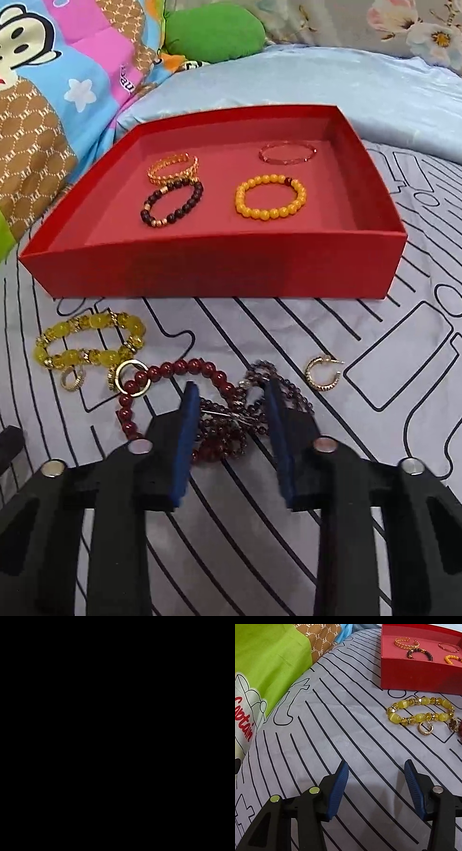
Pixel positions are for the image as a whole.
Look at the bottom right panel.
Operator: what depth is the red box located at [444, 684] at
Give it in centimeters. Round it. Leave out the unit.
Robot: 15
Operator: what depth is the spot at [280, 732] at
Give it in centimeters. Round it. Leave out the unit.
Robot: 17
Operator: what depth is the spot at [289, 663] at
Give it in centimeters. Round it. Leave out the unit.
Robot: 21
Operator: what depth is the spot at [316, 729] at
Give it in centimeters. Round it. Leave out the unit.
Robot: 16
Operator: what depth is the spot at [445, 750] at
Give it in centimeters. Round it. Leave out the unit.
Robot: 12
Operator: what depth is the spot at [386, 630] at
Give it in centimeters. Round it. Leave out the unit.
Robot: 28
